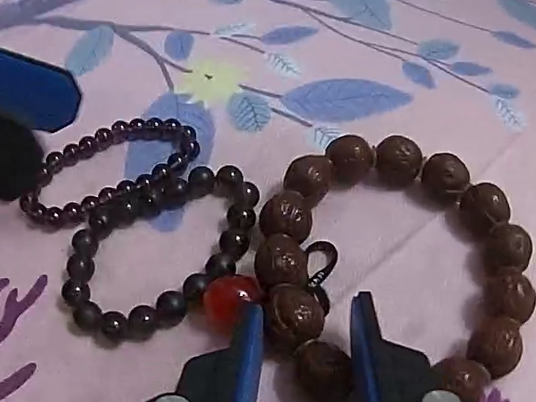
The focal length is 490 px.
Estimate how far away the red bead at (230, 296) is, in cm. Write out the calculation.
True size: about 1.7 cm
Endpoints: (208, 320), (250, 276)
Size in pixels = sqrt((250 - 208)^2 + (320 - 276)^2) = 61 px
Depth = focal length * true size / size in pixels = 490 * 1.7 / 61 = 13.7 cm
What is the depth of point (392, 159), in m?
0.163
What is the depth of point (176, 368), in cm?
12.8
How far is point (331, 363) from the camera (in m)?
0.116
